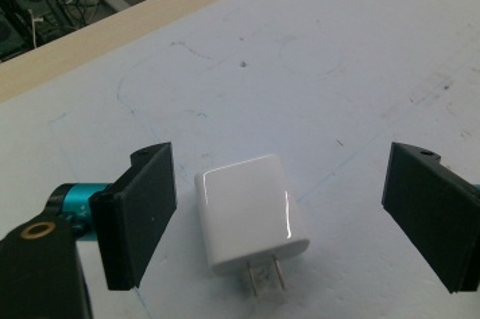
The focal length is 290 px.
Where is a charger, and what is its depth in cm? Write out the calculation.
Position in the image: (254, 230)
Endpoints: (204, 239), (299, 216)
Apparent size = sqrt((299 - 204)^2 + (239 - 216)^2) = 98 px
Real size ≈ 4.5 cm
Depth = focal length * real size / apparent size = 290 * 4.5 / 98 = 13.3 cm
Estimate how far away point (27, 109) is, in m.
0.22
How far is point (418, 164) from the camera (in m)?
0.09
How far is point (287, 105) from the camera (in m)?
0.21
